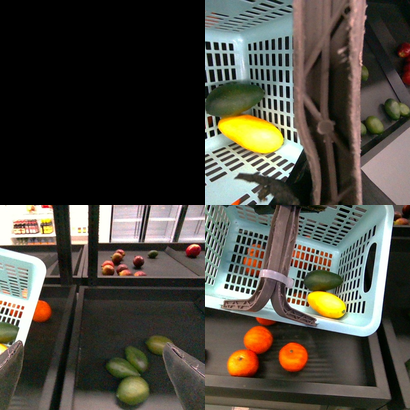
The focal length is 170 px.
Relative to my gripper, is the basket at (x=6, y=282) on the left or the right?
Answer: left
How far should I advance the hand so its fingertips are level with the basket at (x=6, y=282)?
Answer: 0.358 meters ahead.
